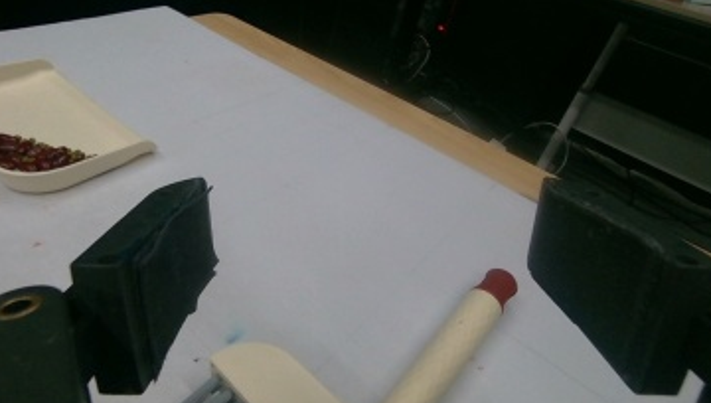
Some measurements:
Operator: Who is nearer to the camera, the spot at x=241, y=184 or the spot at x=706, y=2?
Robot: spot at x=241, y=184
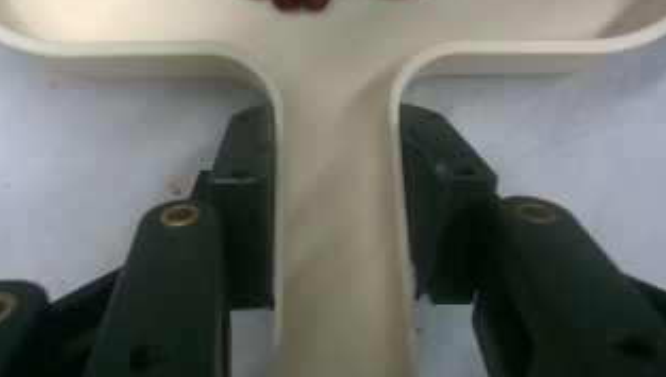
Operator: Who is nearer to the camera, the spot at x=243, y=15 or the spot at x=141, y=54?
Robot: spot at x=141, y=54
